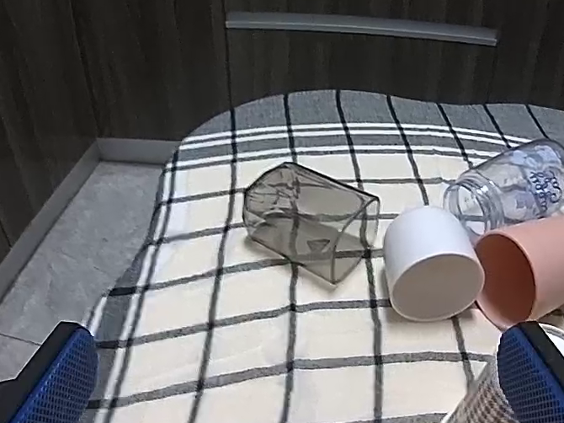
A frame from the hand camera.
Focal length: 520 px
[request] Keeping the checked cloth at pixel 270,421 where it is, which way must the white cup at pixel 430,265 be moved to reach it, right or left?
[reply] Left
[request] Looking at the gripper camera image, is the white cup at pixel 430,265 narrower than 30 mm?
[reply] Nope
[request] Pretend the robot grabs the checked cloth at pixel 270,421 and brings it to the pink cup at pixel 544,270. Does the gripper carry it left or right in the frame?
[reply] Right
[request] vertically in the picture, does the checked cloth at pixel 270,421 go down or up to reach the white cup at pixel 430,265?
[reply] Up
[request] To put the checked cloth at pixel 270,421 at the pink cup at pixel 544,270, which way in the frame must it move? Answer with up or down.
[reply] Up
